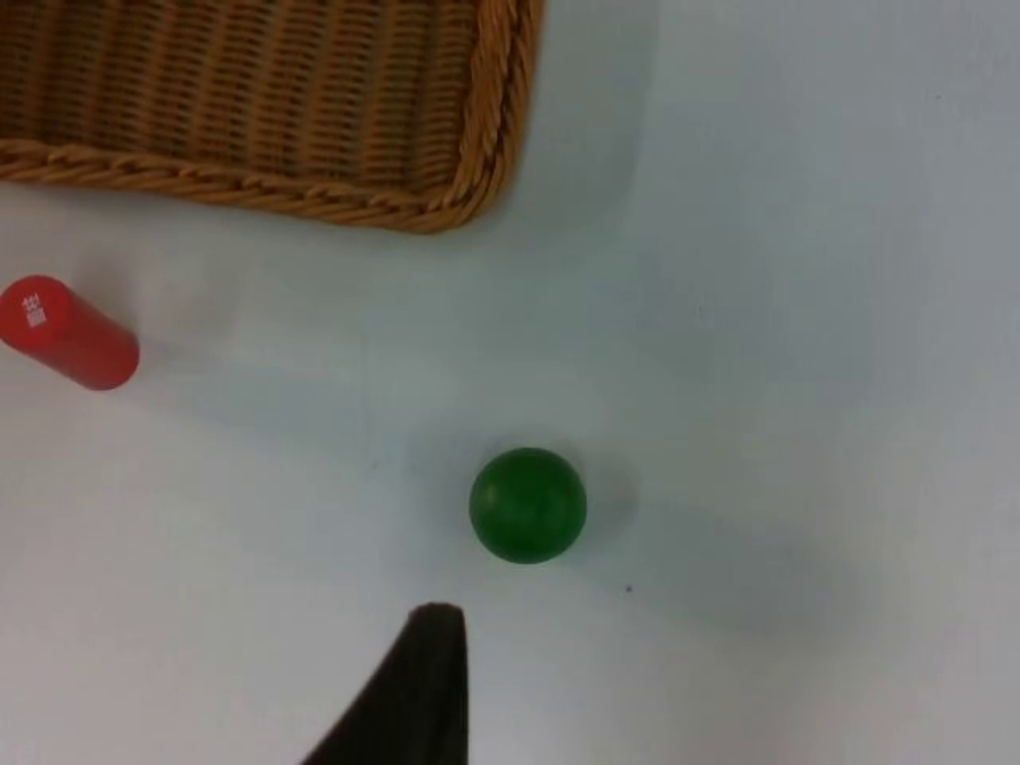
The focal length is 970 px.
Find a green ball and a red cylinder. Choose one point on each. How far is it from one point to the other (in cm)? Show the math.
Green ball: at (529, 502), depth ~ 35.1 cm
Red cylinder: at (48, 322), depth ~ 35.2 cm
Offset in the image plane ~ 18.4 cm
Depth offset = 35.2 - 35.1 = 0.1 cm
Distance = sqrt(offset in the image plane**2 + depth offset**2) = sqrt(18.4**2 + 0.1**2) = 18.4 cm
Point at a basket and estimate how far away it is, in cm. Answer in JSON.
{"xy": [356, 112], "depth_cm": 42.2}
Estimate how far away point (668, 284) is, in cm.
41.0
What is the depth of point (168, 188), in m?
0.370
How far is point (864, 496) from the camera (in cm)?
38.4
